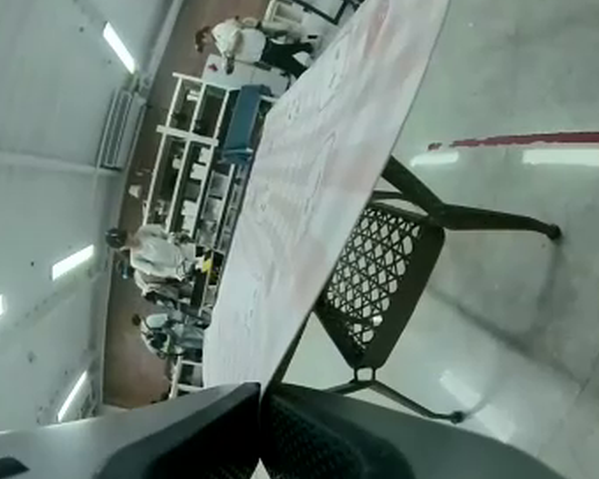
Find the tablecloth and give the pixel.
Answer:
[317, 164]

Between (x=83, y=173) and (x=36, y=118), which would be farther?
(x=83, y=173)

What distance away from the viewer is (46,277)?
2.868 meters

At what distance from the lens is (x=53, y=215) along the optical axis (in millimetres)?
2845

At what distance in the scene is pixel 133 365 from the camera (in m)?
4.547

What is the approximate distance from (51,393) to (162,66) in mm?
6468

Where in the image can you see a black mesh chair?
(381, 273)

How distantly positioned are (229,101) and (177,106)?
1000 mm

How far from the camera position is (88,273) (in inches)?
164.86

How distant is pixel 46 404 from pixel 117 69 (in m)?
6.056

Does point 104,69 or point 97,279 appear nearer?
point 104,69

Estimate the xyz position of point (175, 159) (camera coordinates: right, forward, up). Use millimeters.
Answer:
(-2269, 4466, 1531)

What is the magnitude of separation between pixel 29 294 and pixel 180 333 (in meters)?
2.362

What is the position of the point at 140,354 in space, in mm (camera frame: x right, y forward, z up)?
(-3289, 4565, -2415)

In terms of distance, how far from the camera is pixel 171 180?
14.823 feet

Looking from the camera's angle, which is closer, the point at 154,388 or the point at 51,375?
the point at 51,375

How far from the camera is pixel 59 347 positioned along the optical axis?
3.261 metres

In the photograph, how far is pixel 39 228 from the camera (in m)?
2.558

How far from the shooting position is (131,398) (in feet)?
15.010
